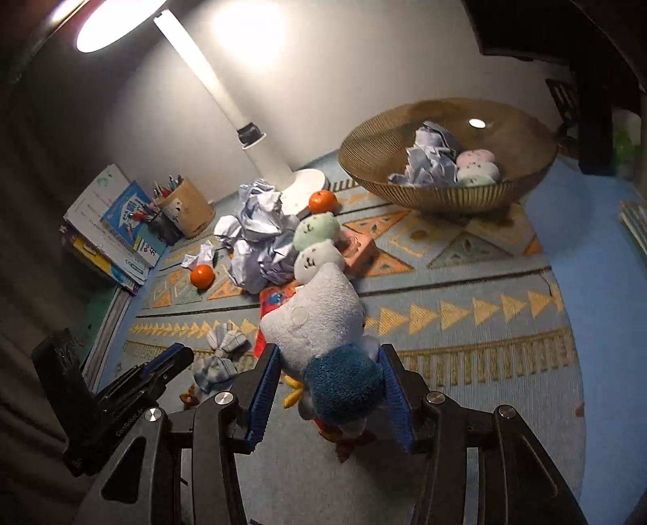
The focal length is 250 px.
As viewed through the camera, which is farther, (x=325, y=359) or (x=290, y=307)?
(x=290, y=307)

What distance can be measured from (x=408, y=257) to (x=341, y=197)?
159 millimetres

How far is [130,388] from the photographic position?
17.5cm

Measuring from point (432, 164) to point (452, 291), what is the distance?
0.404 feet

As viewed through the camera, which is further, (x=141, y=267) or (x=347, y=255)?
(x=141, y=267)

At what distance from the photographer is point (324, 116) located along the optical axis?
1.144ft

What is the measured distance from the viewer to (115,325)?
0.47 m

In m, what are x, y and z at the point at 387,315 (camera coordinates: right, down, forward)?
(0.052, 0.025, 0.208)

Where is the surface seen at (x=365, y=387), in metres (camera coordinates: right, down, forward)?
(0.015, 0.039, 0.090)

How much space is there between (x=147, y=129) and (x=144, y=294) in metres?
0.40

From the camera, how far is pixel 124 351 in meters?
0.39

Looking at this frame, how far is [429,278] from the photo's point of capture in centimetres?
21.0

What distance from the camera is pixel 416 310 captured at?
199mm

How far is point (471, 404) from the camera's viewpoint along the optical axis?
137mm

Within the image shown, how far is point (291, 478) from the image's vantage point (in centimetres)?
15.4

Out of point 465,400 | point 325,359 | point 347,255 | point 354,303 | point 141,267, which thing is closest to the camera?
point 325,359

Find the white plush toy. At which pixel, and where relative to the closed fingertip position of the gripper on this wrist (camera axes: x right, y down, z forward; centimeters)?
(320,323), offset (-0.4, -2.0, -2.0)

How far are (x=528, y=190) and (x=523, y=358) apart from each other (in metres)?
0.14

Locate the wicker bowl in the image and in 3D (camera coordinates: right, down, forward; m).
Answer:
(445,190), at (0.089, -0.072, 0.163)
